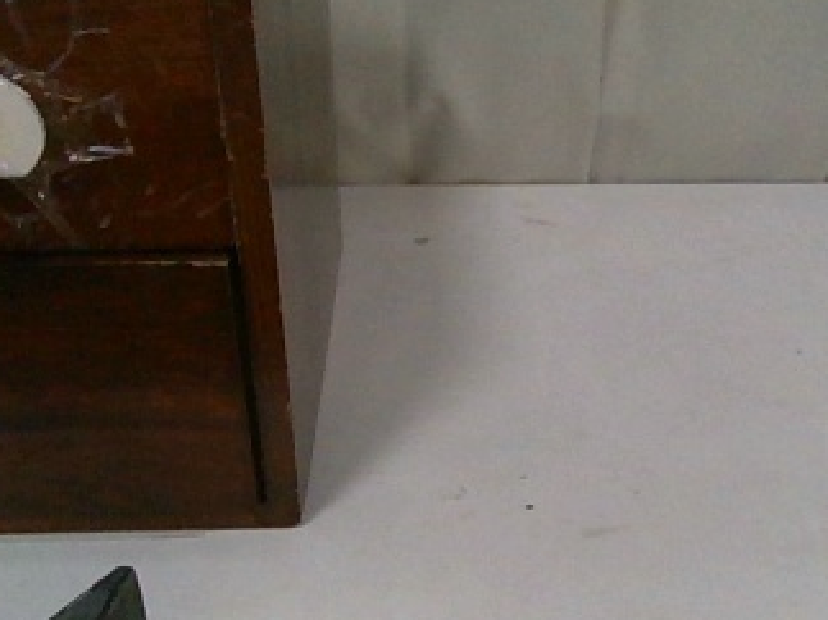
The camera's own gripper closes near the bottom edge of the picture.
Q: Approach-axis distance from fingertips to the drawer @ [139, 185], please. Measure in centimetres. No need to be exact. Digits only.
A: 22
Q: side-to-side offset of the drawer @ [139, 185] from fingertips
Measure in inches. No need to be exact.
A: 4 to the left
